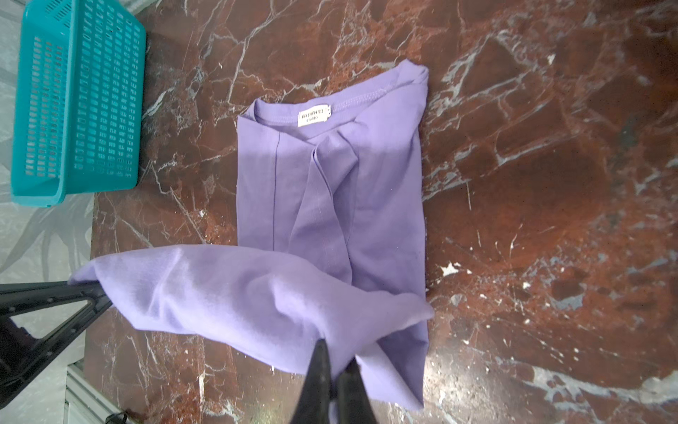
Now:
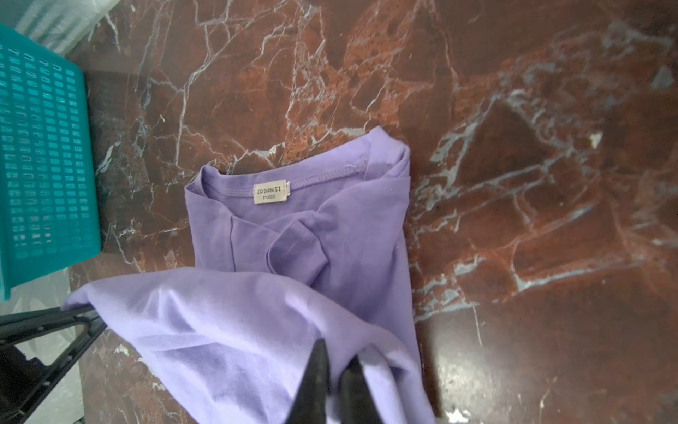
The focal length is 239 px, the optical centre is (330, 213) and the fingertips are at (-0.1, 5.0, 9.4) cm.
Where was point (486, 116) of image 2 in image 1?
[482, 48]
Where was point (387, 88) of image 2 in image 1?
[414, 33]
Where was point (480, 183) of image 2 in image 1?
[476, 93]
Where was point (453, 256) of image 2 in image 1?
[454, 147]
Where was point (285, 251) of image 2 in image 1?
[322, 155]
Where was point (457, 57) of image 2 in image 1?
[465, 10]
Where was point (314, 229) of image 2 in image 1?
[348, 138]
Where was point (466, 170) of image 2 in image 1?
[467, 85]
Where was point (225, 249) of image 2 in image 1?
[269, 163]
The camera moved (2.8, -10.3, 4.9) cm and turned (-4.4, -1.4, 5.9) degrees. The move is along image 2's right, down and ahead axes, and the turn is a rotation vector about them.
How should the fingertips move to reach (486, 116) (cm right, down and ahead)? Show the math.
In image 1: (482, 48)
Lens distortion: small, but non-square pixels can throw off triangulation
Depth ≈ 13.3 cm
Right of the camera ≈ 8.7 cm
Down from the camera ≈ -5.1 cm
Offset = (right, down, depth) - fingertips = (8.7, -5.1, 13.3) - (-0.1, 5.0, 9.4) = (8.8, -10.1, 3.9) cm
Between the fingers? no
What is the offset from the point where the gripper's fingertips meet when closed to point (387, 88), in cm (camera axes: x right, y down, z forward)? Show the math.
In image 1: (414, 33)
Lens distortion: small, but non-square pixels can throw off triangulation
Depth ≈ 15.8 cm
Right of the camera ≈ 3.7 cm
Down from the camera ≈ -7.7 cm
Offset = (right, down, depth) - fingertips = (3.7, -7.7, 15.8) - (-0.1, 5.0, 9.4) = (3.8, -12.7, 6.4) cm
Between the fingers? no
